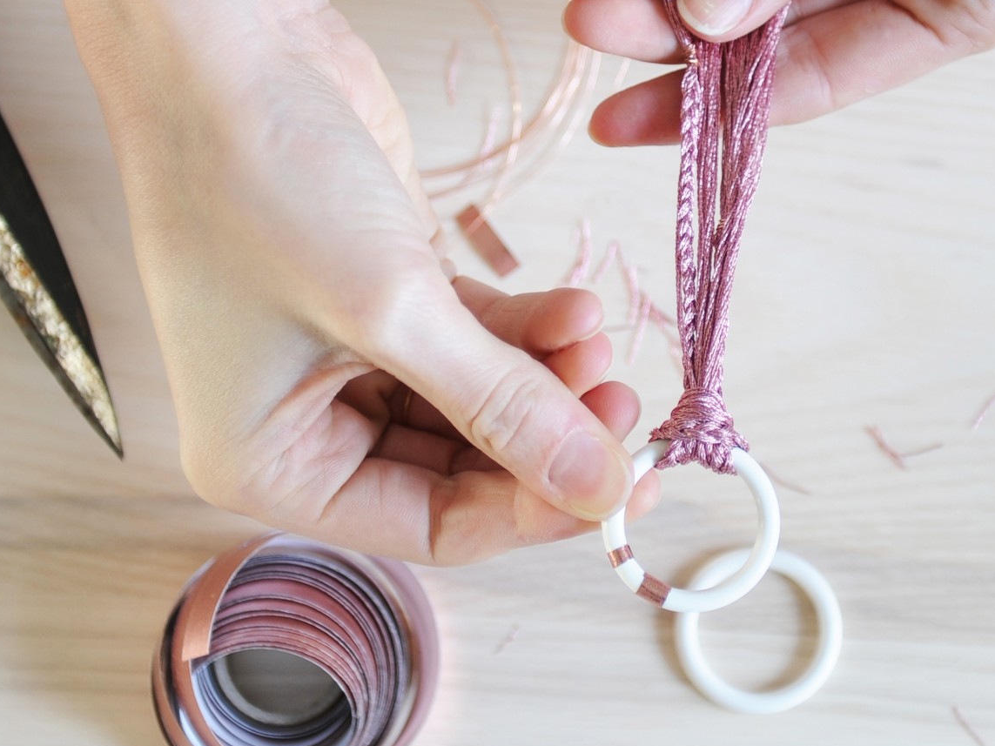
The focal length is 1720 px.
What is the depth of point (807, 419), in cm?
35.4
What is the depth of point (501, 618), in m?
0.35
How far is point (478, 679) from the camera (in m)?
0.35
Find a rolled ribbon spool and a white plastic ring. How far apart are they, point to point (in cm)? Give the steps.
Rolled ribbon spool: pixel (295, 668), depth ≈ 35.3 cm
White plastic ring: pixel (695, 592), depth ≈ 31.5 cm
Gap across the image ≈ 8.4 cm
Depth gap = 35.3 − 31.5 = 3.8 cm
Distance = √(gap across the image² + depth gap²) = √(8.4² + 3.8²) = 9.2 cm
